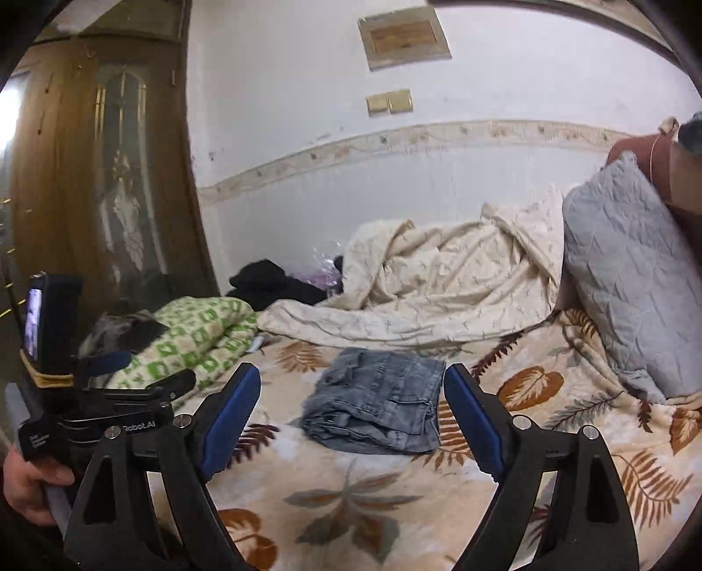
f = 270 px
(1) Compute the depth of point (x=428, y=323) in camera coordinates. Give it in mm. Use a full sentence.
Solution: The z-distance from the camera to point (x=428, y=323) is 590 millimeters.
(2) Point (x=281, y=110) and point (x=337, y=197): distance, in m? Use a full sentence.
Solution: The distance separating point (x=281, y=110) and point (x=337, y=197) is roughly 0.505 meters.
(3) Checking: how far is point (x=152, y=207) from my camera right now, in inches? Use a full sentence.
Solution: The estimated depth of point (x=152, y=207) from the camera is 38.4 inches.
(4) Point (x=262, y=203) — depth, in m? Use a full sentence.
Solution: The camera sees point (x=262, y=203) at a depth of 1.164 meters.
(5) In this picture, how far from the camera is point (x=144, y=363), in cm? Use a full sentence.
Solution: Relative to the camera, point (x=144, y=363) sits at a depth of 40.3 centimeters.
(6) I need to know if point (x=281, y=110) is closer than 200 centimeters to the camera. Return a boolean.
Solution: true
